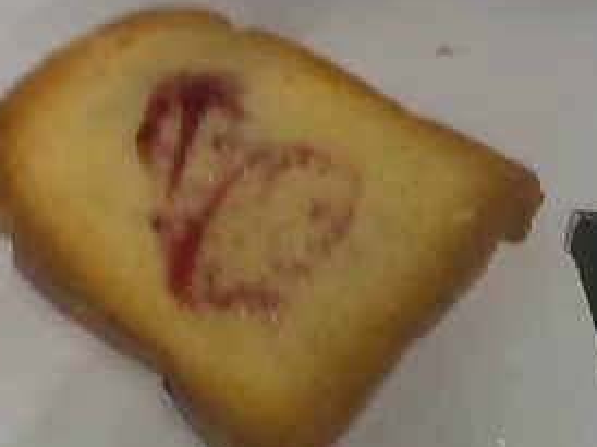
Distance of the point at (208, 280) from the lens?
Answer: Its depth is about 20.7 cm.
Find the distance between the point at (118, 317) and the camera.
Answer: 20.2 cm, roughly.
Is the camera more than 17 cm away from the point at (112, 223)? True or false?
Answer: True
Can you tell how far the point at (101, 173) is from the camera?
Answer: I'd estimate 22.5 cm.
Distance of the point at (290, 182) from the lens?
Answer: The camera is 22.6 cm from the point at (290, 182).
